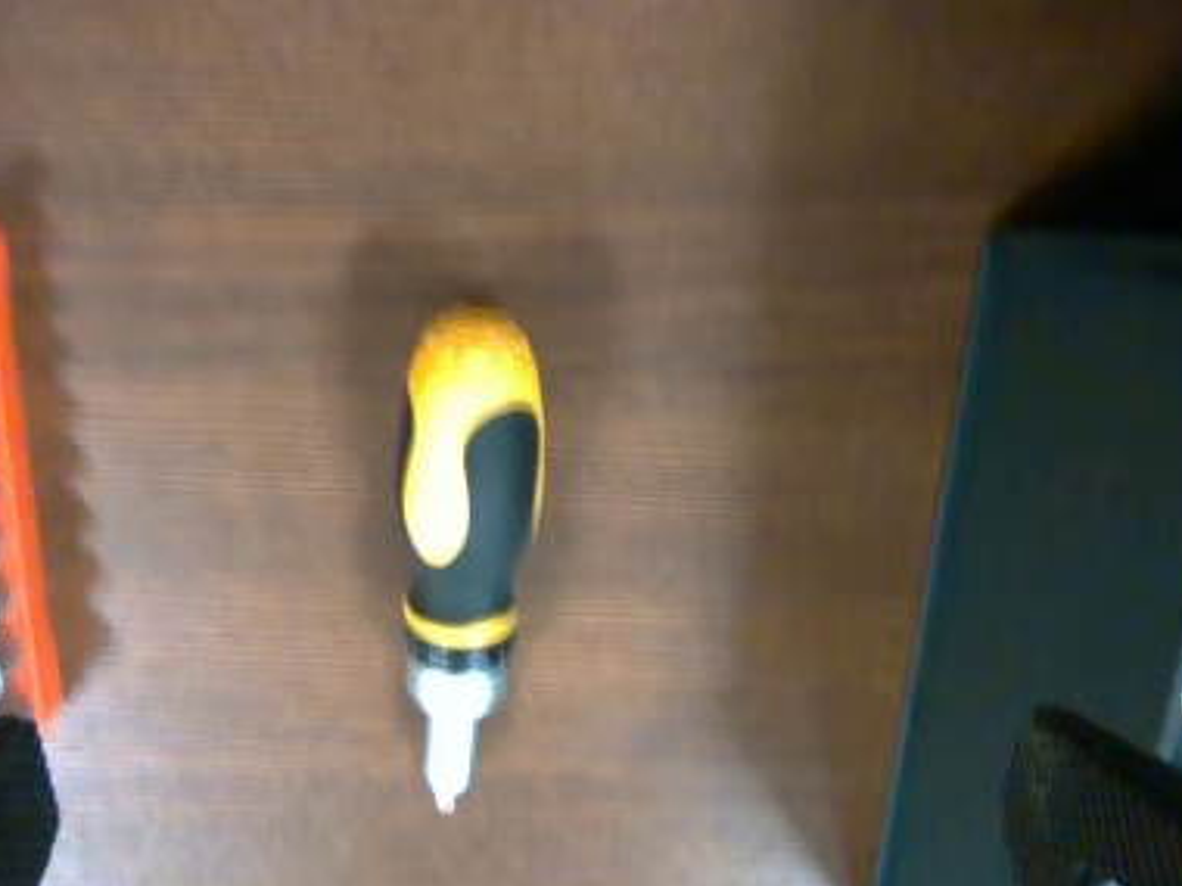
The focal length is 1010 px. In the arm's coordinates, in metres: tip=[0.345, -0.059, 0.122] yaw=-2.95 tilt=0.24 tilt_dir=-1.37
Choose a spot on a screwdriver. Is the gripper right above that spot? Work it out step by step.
Screwdriver: at (474, 427)
Going straight down, the gripper lands at: (533, 465)
Gap right in the image ≈ -0.011 m
Gap up in the image ≈ 0.008 m
Image right, in the arm's axes = (cos(yaw), sin(yaw)) = (cos(-2.95), sin(-2.95)) = (-0.982, -0.190)
Image up, in the arm's axes = (-sin(yaw), cos(yaw)) = (0.190, -0.982)
Move = gap right × image right + gap up × image up = -0.011 × (-0.982, -0.190) + 0.008 × (0.190, -0.982) = (0.012, -0.006) m
Goal = tip + move = (0.345, -0.059) + (0.012, -0.006) = (0.357, -0.065) m
Distance to move = √(0.012² + (-0.006)²) = 0.013 m
Lined up (within 0.02 m)? 0.013 < 0.02, so yes
